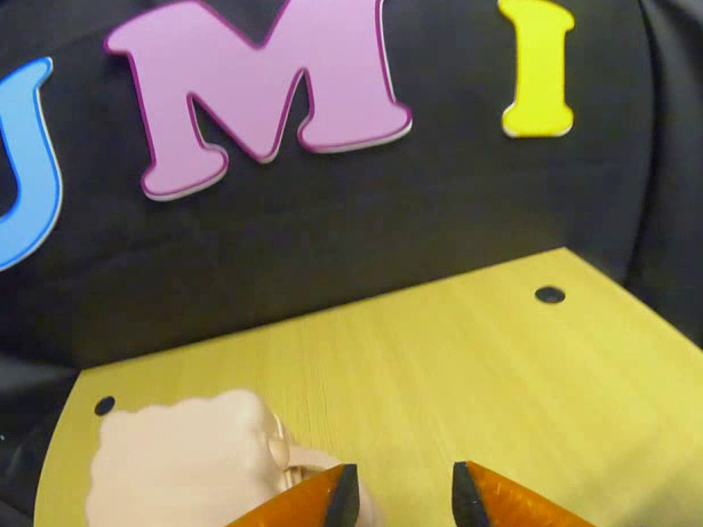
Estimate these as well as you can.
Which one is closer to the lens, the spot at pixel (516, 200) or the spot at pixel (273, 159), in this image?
The spot at pixel (273, 159)
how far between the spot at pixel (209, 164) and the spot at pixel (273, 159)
7.6 centimeters
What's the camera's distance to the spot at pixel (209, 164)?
39.2 centimeters
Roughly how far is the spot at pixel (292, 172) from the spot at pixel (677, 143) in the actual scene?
61.3 centimeters
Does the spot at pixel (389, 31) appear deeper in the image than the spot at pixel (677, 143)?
No
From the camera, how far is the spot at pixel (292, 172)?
42.8 centimeters
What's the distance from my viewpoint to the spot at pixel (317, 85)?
35.8 centimeters
